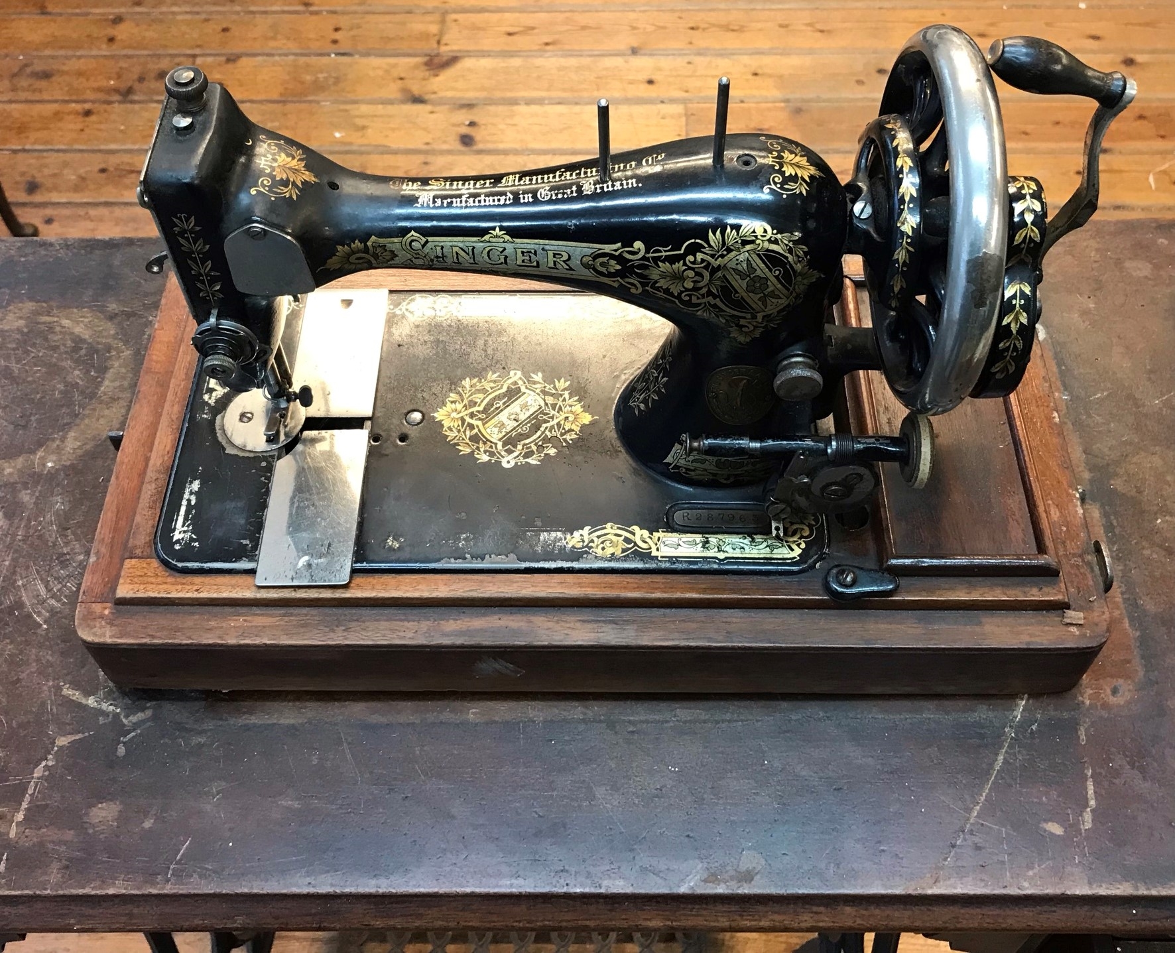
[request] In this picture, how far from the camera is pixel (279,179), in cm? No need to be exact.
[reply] 72 cm
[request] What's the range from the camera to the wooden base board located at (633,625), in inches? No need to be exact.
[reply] 31 in
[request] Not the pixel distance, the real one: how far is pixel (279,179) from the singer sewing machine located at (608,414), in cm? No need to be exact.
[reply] 21 cm
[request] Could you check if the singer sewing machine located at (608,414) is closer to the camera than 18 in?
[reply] no
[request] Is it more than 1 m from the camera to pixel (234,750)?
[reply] no
